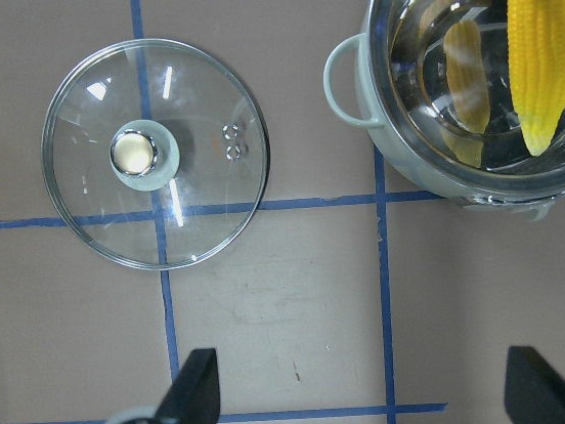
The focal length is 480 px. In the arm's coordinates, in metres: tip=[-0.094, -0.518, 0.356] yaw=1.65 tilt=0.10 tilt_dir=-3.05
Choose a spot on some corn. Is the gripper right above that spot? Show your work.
Corn: pixel (545, 28)
Going straight down, the gripper lands at: (346, 246)
Offset right in the image ≈ 0.125 m
Offset up in the image ≈ 0.159 m
Image right, in the arm's axes = (cos(yaw), sin(yaw)) = (cos(1.65), sin(1.65)) = (-0.079, 0.997)
Image up, in the arm's axes = (-sin(yaw), cos(yaw)) = (-0.997, -0.079)
Move = offset right · image right + offset up · image up = 0.125 · (-0.079, 0.997) + 0.159 · (-0.997, -0.079) = (-0.168, 0.112) m
Target = tip + move = (-0.094, -0.518) + (-0.168, 0.112) = (-0.262, -0.406) m
Length of the move = √((-0.168)² + 0.112²) = 0.202 m
Lined up (within 0.02 m)? 0.202 ≥ 0.02, so no
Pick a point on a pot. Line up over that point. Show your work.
Pot: pixel (407, 117)
Going straight down, the gripper lands at: (346, 246)
Offset right in the image ≈ 0.046 m
Offset up in the image ≈ 0.114 m
Image right, in the arm's axes = (cos(yaw), sin(yaw)) = (cos(1.65), sin(1.65)) = (-0.079, 0.997)
Image up, in the arm's axes = (-sin(yaw), cos(yaw)) = (-0.997, -0.079)
Move = offset right · image right + offset up · image up = 0.046 · (-0.079, 0.997) + 0.114 · (-0.997, -0.079) = (-0.117, 0.037) m
Target = tip + move = (-0.094, -0.518) + (-0.117, 0.037) = (-0.211, -0.481) m
Length of the move = √((-0.117)² + 0.037²) = 0.123 m
Lined up before the move (within 0.02 m)? 0.123 ≥ 0.02, so no
